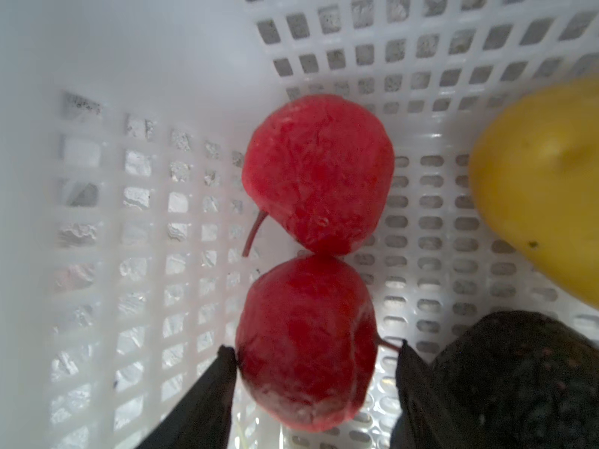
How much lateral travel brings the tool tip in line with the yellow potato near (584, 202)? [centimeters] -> 7.8 cm to the right
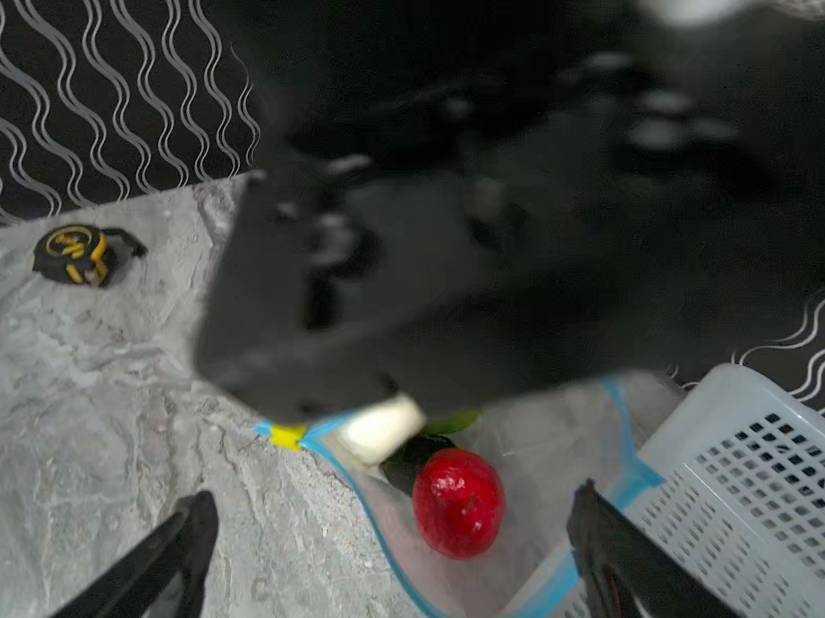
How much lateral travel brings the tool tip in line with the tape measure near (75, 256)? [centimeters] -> 32.0 cm to the left
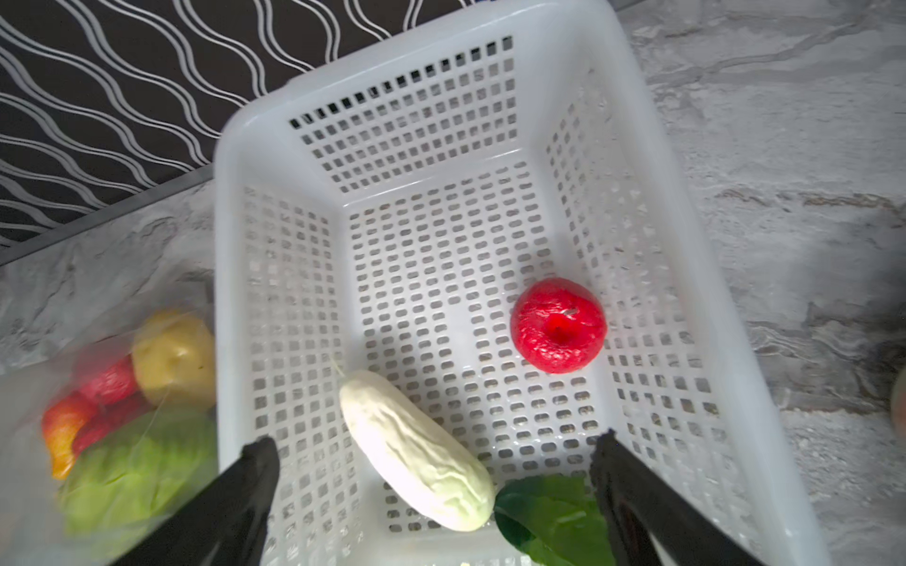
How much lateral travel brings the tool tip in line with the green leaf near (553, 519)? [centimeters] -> 7.8 cm to the right
